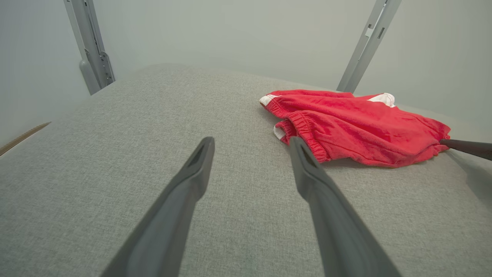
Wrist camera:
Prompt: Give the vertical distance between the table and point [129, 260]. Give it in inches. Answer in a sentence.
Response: Its height is 4.5 inches.

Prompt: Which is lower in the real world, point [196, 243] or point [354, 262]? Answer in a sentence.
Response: Point [196, 243] is lower.

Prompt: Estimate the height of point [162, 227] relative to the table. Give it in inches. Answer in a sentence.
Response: It's 4.4 inches up.

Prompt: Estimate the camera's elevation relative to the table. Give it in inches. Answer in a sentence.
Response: The camera is at 7.0 inches.

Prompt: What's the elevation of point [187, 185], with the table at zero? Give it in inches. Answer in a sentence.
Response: Its height is 4.3 inches.

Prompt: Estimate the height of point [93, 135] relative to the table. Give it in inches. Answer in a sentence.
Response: Its height is 0.0 inches.

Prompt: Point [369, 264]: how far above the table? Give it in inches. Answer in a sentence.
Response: It's 4.8 inches up.

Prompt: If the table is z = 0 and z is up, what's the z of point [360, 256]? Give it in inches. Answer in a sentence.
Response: Its height is 4.8 inches.

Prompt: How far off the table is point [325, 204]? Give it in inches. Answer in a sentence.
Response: Its height is 4.6 inches.

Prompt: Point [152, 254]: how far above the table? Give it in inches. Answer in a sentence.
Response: It's 4.4 inches up.

